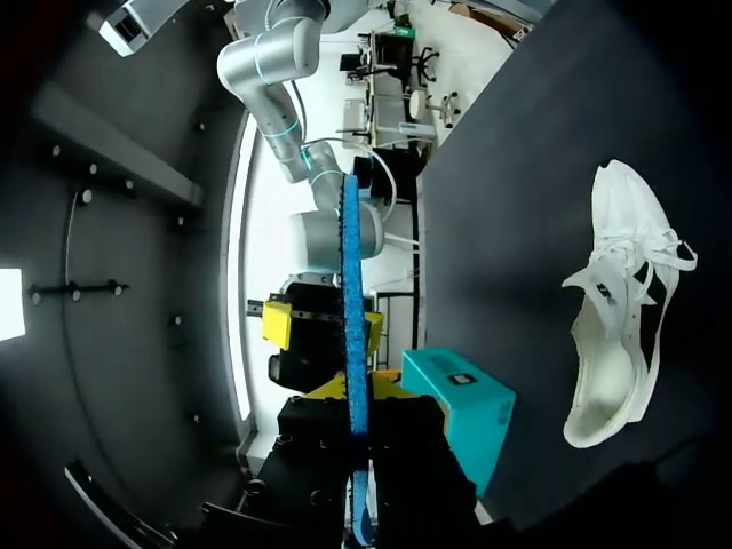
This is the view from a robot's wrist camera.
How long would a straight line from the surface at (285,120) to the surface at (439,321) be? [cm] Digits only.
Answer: 71.4
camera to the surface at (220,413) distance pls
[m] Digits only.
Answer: 2.709
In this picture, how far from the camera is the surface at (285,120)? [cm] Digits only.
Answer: 35.5
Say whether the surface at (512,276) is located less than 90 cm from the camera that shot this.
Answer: yes
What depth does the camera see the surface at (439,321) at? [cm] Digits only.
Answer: 76.7
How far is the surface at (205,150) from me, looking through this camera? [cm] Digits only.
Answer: 262.0
